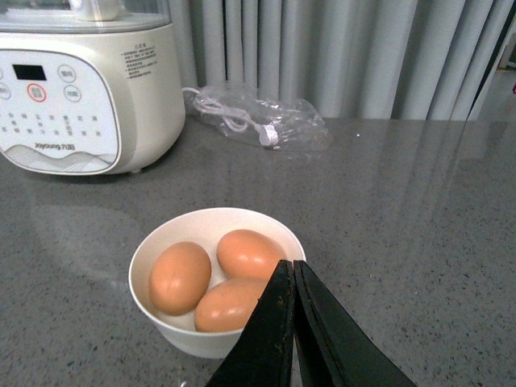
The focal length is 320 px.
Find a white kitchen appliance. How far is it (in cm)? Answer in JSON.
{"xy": [92, 105], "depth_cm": 32.0}
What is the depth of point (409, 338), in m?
0.221
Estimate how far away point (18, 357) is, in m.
0.206
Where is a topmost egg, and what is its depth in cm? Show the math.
Pixel: (247, 253)
Edges: (217, 251), (285, 257)
Apparent size = √((285 − 217)² + (257 − 251)²) = 68 px
True size ≈ 5.2 cm
Distance from the camera = focal length × true size ÷ apparent size = 320 × 5.2 ÷ 68 = 24.5 cm
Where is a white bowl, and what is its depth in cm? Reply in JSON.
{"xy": [203, 227], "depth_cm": 26.3}
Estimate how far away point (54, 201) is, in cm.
35.9
